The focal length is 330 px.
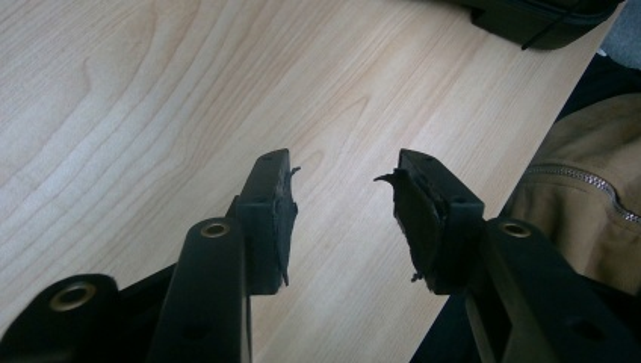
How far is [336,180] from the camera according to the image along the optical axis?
205 millimetres

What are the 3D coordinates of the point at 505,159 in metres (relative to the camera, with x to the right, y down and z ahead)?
(0.135, -0.016, 0.239)

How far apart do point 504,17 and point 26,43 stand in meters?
0.289

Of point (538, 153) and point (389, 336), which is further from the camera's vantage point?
point (538, 153)

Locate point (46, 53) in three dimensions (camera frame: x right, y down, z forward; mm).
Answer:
(-145, -68, 172)

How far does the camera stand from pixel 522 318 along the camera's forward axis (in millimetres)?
56

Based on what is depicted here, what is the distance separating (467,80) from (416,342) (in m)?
0.184

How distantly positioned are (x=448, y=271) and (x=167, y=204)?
0.500ft

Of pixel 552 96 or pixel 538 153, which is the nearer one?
pixel 552 96

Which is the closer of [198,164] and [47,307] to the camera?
[47,307]

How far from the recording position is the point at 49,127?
16.9cm

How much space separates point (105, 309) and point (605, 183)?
12.62 inches

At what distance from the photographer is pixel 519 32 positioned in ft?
0.776

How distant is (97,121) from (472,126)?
0.236 meters

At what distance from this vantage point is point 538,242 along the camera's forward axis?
70 millimetres

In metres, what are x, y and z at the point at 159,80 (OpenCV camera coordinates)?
(-0.091, -0.057, 0.185)

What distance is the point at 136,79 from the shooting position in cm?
18.2

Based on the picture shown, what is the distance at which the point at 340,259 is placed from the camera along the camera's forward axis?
0.202m

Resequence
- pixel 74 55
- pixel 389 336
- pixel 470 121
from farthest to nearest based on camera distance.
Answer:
pixel 470 121 > pixel 389 336 > pixel 74 55

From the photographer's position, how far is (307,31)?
20.8cm

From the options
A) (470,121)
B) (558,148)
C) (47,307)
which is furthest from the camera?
(558,148)

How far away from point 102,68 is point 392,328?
0.228m

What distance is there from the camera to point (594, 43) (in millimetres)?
273
